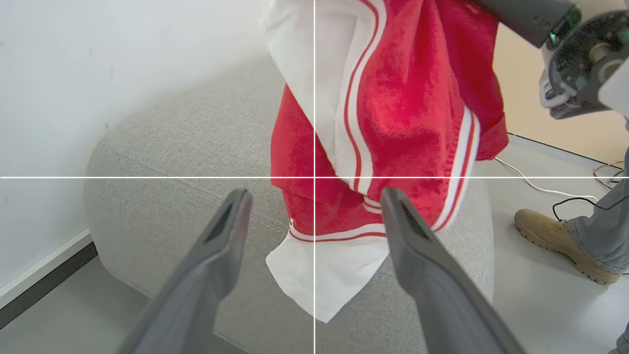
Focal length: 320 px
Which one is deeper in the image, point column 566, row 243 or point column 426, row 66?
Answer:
Point column 566, row 243
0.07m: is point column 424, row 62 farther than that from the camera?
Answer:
Yes
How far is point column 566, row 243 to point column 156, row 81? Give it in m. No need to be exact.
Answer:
Roughly 1.08m
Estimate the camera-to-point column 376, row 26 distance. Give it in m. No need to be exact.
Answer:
Roughly 0.16m
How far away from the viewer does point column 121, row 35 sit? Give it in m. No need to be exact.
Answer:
Roughly 0.52m
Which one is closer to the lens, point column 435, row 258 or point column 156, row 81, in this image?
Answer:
Point column 435, row 258
